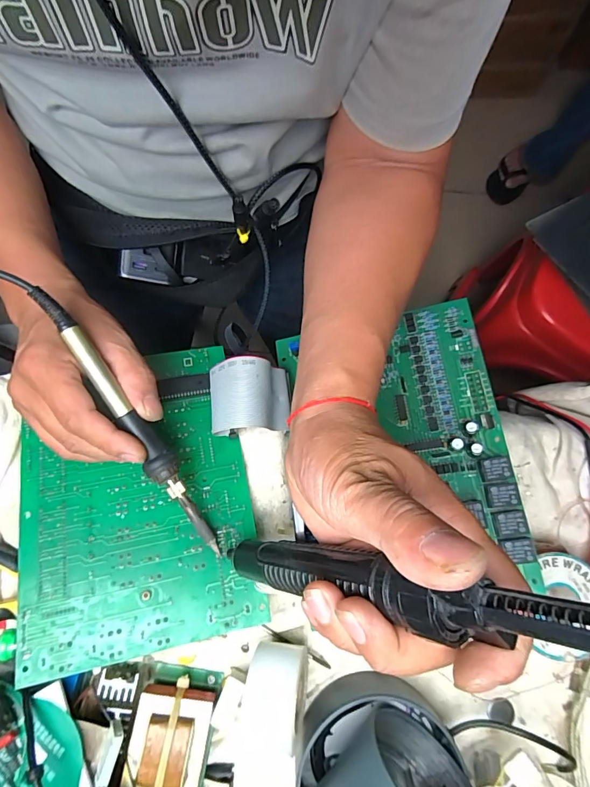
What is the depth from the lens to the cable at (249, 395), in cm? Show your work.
Opposite edges: (210, 395), (289, 395)
True span across the view ≈ 6.0 cm
Span in the image = 289 - 210 = 79 px
Focal length ≈ 420 px
Distance from the camera = focal length * true span / span in the image = 420 * 6.0 / 79 = 31.9 cm
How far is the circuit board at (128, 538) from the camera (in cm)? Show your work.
Opposite edges: (154, 356), (154, 653)
True span across the view ≈ 22.3 cm
Span in the image = 653 - 356 = 297 px
Distance from the camera = focal length * true span / span in the image = 420 * 22.3 / 297 = 31.5 cm
